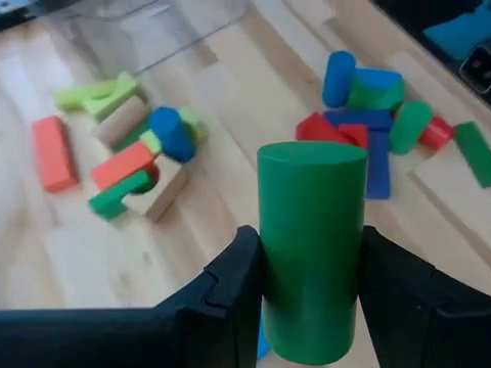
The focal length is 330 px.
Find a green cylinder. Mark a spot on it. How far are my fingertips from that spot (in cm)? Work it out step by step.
Where the fingertips would meet: at (307, 245), depth ≈ 11.0 cm
Green cylinder: at (310, 172), depth ≈ 7.5 cm
Forward = object depth - fingertip depth = 7.5 - 11.0 = -3.5 cm
Right of the fingertips ≈ -0.2 cm
Down from the fingertips ≈ -2.2 cm
Straight-line distance = √(forward² + right² + down²) = √((-3.5)² + (-0.2)² + (-2.2)²) = 4.1 cm
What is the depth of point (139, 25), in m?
0.451
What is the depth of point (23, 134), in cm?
38.1
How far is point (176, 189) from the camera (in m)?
0.341
